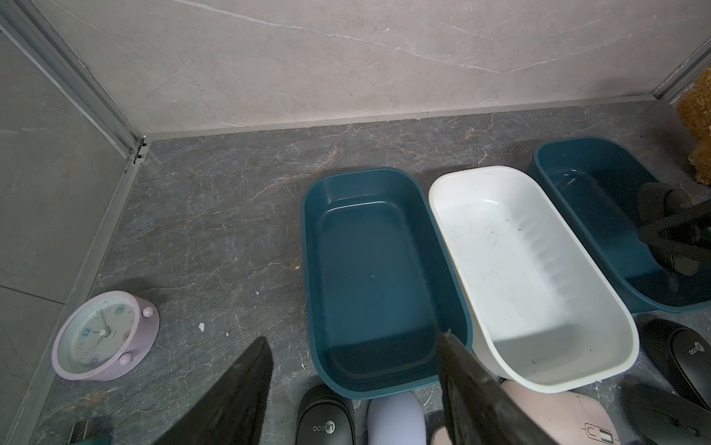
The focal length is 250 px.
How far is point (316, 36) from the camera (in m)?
0.408
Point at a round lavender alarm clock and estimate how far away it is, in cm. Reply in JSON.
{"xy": [104, 339], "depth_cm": 27.6}
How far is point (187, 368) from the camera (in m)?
0.284
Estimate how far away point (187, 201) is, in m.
0.400
